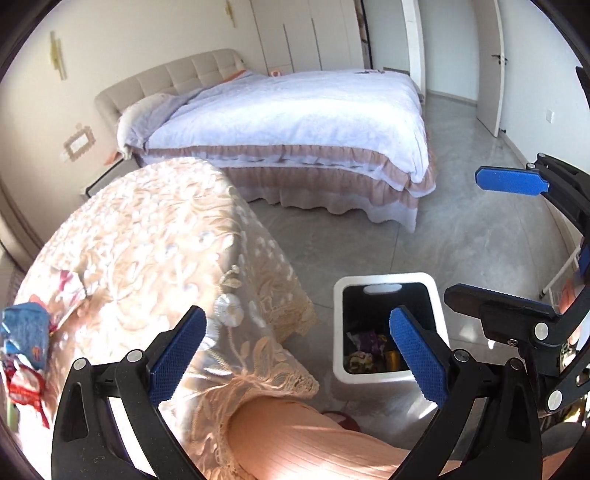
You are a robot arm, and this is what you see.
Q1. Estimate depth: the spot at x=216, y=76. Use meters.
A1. Approximately 1.902 meters.

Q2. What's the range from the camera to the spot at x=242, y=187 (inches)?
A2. Approximately 43.6 inches.

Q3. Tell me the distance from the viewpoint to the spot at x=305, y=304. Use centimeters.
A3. Approximately 38.5 centimeters.

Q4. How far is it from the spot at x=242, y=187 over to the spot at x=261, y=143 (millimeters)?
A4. Approximately 325 millimeters.

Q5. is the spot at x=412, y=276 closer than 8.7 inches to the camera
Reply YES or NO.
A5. NO.

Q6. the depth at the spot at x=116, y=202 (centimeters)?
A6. Approximately 34.1 centimeters.

